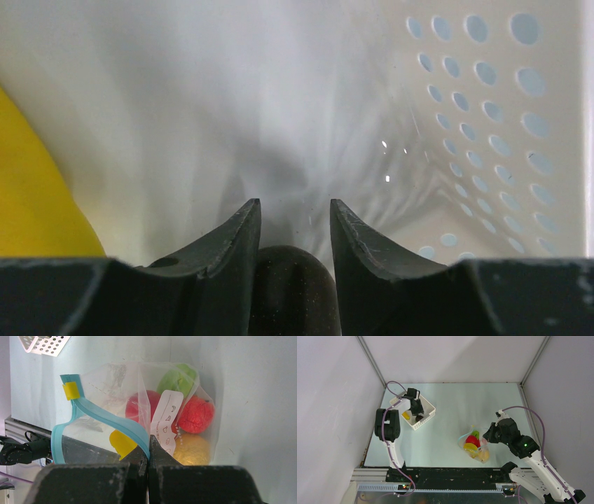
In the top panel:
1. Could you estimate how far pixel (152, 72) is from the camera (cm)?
12.1cm
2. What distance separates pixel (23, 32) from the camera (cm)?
10.7cm
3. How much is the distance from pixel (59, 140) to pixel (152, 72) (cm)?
4.7cm
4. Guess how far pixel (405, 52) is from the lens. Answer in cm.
13.2cm
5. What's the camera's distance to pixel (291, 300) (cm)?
12.6cm
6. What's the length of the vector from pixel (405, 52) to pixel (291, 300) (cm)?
11.8cm
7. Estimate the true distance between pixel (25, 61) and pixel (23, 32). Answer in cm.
1.0cm
